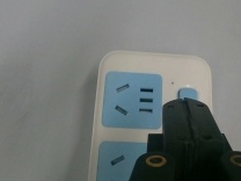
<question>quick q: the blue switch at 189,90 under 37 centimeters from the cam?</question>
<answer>yes</answer>
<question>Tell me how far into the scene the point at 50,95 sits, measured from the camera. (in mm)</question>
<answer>189 millimeters</answer>
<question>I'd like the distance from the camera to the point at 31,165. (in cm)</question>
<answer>17.5 centimeters</answer>
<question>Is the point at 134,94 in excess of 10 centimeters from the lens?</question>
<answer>yes</answer>
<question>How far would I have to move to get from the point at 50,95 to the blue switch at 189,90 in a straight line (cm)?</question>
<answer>9.9 centimeters</answer>
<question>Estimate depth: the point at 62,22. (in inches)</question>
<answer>8.2 inches</answer>
